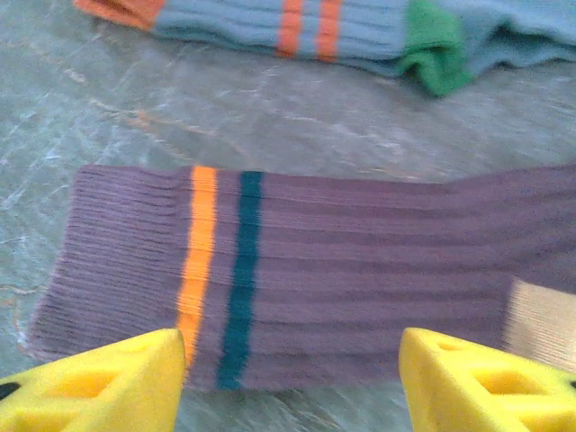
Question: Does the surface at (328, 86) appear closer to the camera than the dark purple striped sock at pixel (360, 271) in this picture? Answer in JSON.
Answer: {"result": false}

